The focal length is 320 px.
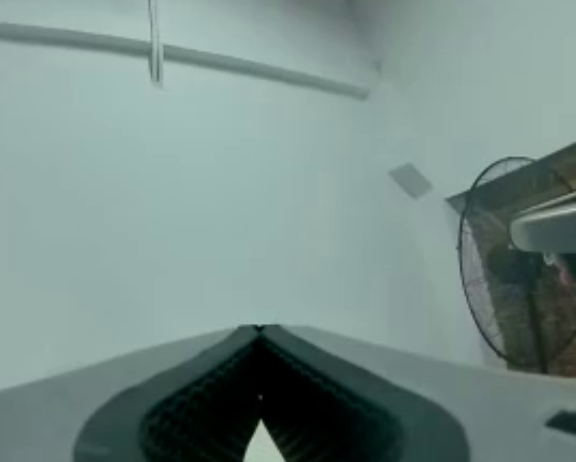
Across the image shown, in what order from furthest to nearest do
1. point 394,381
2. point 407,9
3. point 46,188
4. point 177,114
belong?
1. point 407,9
2. point 177,114
3. point 46,188
4. point 394,381

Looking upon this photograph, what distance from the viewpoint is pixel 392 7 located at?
66.24 inches

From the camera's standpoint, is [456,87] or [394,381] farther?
[456,87]

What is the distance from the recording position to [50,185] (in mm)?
793

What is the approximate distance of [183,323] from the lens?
0.95 meters

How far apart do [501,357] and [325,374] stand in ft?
6.35

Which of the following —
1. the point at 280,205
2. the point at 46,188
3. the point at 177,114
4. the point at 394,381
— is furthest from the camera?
the point at 280,205

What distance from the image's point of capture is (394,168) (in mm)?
1690

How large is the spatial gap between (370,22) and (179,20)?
1315mm

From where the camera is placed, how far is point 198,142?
110.7cm

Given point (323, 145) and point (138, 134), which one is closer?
point (138, 134)

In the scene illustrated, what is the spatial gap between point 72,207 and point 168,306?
0.41 m

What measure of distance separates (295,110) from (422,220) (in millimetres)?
918

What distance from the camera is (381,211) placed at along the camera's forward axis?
62.87 inches

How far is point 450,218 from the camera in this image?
5.435 feet

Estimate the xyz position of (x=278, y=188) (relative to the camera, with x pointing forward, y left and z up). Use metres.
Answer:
(1.267, 0.037, 0.168)

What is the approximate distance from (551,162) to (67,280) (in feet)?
6.35

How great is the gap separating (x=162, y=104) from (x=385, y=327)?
1310 mm

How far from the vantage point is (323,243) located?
1.33 m

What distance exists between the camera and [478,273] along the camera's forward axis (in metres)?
1.66

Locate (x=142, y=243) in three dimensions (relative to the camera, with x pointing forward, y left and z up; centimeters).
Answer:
(92.8, 43.6, -4.9)

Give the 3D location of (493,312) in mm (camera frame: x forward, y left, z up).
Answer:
(1630, -1093, -464)
